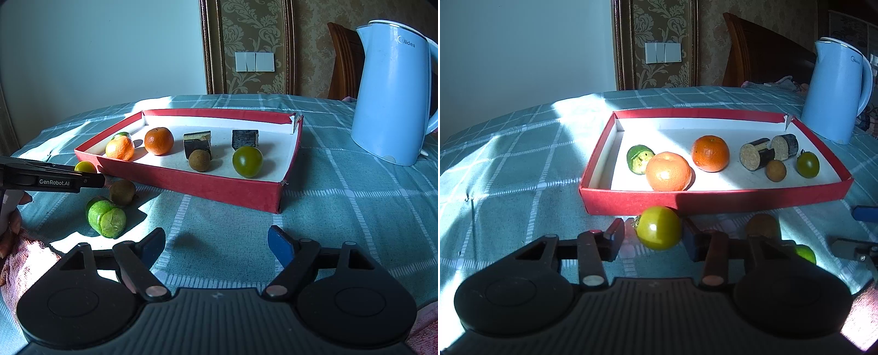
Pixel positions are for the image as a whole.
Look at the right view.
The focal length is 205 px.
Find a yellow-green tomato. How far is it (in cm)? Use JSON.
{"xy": [659, 232], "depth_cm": 13.7}
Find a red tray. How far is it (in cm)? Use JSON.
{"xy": [714, 202], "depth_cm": 16.5}
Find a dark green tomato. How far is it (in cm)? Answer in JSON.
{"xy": [808, 164], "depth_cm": 20.2}
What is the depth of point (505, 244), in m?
0.147
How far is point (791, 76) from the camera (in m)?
1.199
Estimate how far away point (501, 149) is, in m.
0.298
